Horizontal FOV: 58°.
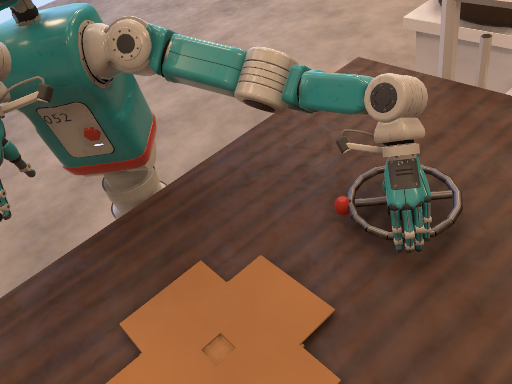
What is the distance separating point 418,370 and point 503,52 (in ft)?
3.85

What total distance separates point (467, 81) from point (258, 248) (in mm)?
1144

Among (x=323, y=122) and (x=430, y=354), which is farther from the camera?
(x=323, y=122)

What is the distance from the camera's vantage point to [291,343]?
1.810 feet

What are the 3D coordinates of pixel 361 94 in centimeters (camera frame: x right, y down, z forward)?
(13.2, -12.2, 57.8)

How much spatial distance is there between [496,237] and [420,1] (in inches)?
111.67

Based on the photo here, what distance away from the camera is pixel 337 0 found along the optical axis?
3.33m

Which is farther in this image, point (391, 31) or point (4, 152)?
point (391, 31)

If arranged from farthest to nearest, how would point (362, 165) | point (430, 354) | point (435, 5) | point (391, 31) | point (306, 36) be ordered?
point (306, 36), point (391, 31), point (435, 5), point (362, 165), point (430, 354)

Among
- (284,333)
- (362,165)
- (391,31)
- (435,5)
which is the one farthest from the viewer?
(391,31)

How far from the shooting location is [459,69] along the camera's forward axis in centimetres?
149.4

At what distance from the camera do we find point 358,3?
3.21 m

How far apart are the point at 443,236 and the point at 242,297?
0.29m

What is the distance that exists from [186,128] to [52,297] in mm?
1800

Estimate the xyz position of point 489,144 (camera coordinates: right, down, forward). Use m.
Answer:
(0.383, -0.078, 0.757)

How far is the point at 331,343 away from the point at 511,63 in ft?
3.86

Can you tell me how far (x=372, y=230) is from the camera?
0.63 meters

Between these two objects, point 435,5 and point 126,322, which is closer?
point 126,322

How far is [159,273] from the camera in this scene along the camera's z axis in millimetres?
694

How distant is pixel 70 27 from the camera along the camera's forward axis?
2.262 ft

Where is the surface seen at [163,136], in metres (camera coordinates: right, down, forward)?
(-0.484, -0.290, 2.420)

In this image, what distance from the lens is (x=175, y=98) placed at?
106.72 inches

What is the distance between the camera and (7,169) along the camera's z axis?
2.50 m
